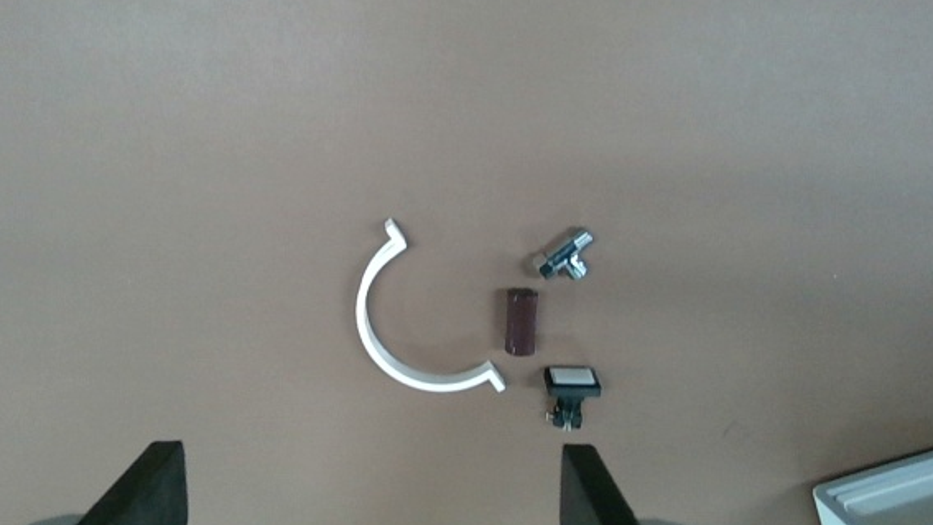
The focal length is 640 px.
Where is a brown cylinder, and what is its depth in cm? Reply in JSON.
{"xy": [519, 343], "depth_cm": 60.9}
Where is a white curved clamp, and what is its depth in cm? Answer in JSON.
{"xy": [399, 371], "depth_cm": 62.8}
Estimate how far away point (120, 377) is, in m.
0.653
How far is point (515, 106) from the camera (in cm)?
58.4
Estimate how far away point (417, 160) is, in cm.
59.7
